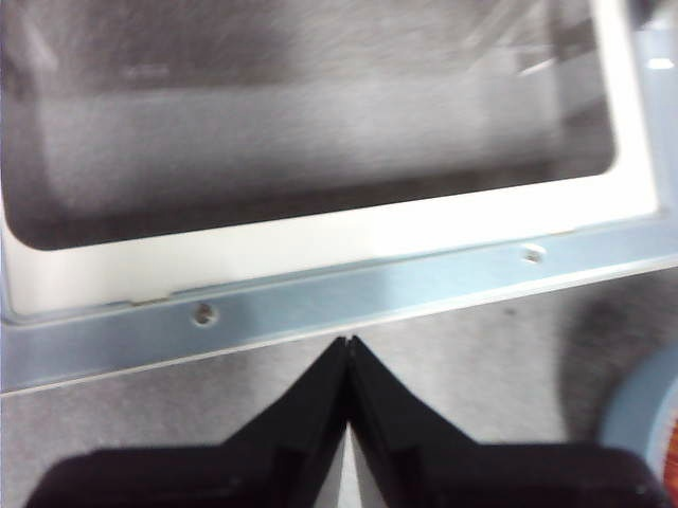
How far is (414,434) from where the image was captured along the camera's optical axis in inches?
3.20

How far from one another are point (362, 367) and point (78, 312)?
91 millimetres

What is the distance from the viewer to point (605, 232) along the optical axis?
19.3cm

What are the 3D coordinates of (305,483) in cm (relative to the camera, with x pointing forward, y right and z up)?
(7.4, -0.6, -3.5)

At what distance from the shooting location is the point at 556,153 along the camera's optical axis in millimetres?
238

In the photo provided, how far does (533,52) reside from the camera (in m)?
0.237

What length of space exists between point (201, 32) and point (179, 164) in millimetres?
56

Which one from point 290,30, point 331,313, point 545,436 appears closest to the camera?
point 331,313

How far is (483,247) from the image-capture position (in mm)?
178

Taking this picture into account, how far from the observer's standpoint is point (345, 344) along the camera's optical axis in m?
0.124

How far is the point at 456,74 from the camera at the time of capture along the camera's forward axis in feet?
0.745

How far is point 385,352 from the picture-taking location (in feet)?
0.697

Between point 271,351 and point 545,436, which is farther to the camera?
point 545,436

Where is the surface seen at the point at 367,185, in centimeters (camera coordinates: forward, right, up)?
(21.4, 0.9, 3.1)

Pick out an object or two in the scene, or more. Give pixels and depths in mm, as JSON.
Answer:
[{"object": "bowl", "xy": [646, 401], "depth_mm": 195}]

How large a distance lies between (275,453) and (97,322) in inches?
4.31

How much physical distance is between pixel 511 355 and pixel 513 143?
0.101 m

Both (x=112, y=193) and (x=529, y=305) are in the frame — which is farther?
(x=529, y=305)
